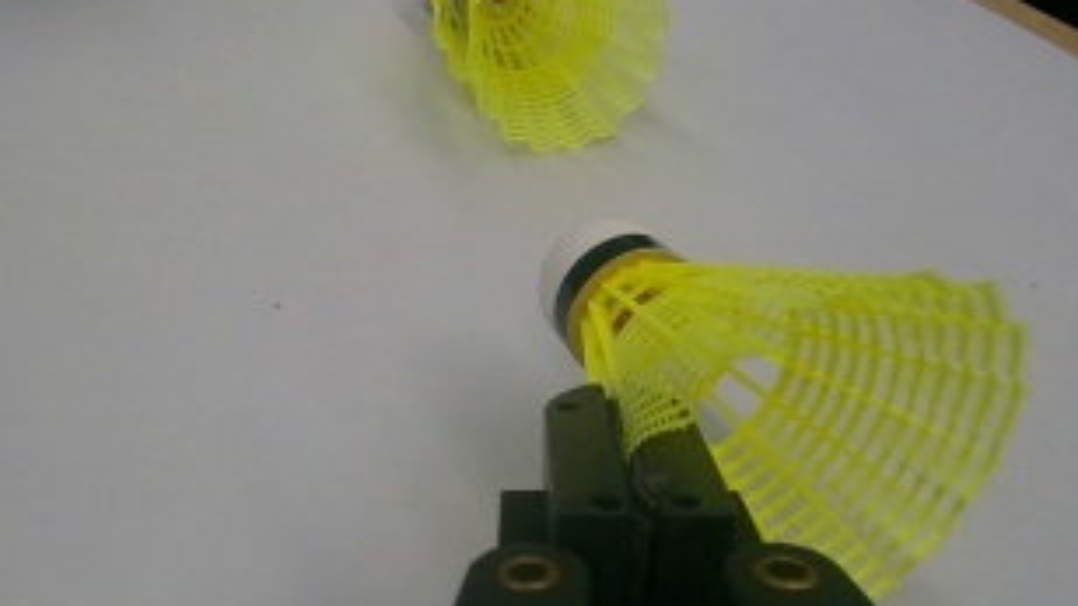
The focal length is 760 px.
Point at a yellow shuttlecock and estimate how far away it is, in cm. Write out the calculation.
Location: (547, 40)
Opposite edges: (449, 64), (656, 64)
Apparent size = 656 − 449 = 207 px
Real size ≈ 6.4 cm
Distance from the camera = focal length × real size / apparent size = 760 × 6.4 / 207 = 23.5 cm
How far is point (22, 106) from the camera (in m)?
0.215
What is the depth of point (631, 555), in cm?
7.8
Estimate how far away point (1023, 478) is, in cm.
17.7
